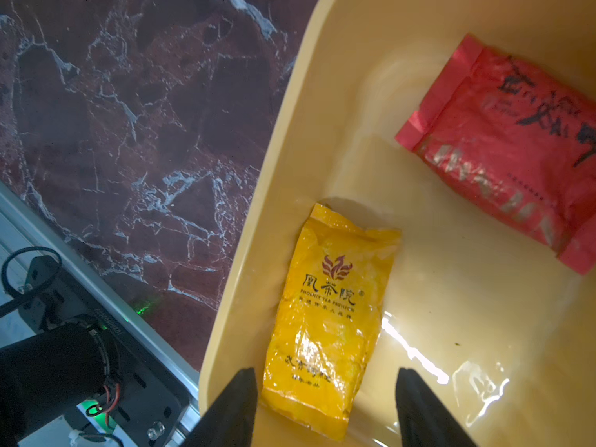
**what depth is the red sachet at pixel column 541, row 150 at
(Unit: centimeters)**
Roughly 10.7 centimetres

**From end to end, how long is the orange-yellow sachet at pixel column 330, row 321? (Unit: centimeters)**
Roughly 11.0 centimetres

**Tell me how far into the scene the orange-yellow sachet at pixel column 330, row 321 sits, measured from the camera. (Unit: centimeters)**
Roughly 13.9 centimetres

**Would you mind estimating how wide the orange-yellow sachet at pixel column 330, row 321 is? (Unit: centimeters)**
Roughly 5.7 centimetres

